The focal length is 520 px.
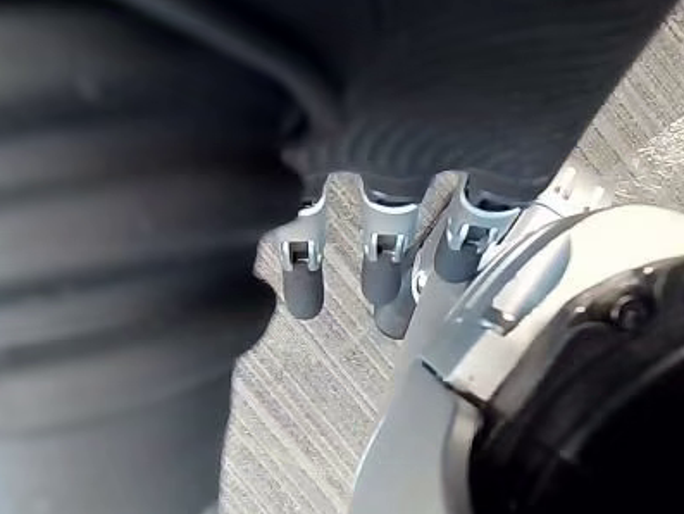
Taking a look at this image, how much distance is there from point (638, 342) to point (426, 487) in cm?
5.9

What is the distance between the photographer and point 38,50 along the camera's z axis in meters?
0.041

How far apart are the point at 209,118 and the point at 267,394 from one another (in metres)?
0.592

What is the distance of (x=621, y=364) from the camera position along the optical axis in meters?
0.121

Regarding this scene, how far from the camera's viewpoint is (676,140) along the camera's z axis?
2.026ft

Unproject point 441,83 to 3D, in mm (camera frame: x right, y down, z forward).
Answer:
(12, -20, 66)

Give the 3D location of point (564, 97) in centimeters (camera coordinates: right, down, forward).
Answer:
(3.0, -2.1, 7.6)

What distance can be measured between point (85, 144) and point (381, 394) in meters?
0.576

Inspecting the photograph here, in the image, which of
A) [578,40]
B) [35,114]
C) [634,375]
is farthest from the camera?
[634,375]

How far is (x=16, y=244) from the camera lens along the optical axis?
42 mm

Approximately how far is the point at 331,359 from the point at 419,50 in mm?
555

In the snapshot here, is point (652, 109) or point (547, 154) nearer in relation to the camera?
point (547, 154)

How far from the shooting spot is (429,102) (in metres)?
0.068

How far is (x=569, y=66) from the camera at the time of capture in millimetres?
69

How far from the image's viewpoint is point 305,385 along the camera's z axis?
1.975ft

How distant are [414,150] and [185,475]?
53 millimetres

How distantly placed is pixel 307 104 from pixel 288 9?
1.0cm

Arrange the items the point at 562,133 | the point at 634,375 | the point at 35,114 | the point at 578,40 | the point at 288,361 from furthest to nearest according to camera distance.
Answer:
1. the point at 288,361
2. the point at 634,375
3. the point at 562,133
4. the point at 578,40
5. the point at 35,114

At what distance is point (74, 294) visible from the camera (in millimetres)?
45

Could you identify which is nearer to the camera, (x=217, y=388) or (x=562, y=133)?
(x=217, y=388)

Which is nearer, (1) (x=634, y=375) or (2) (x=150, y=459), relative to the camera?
(2) (x=150, y=459)

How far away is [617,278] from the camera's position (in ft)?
0.514

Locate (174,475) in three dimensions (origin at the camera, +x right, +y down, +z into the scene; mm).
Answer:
(-19, 24, 55)
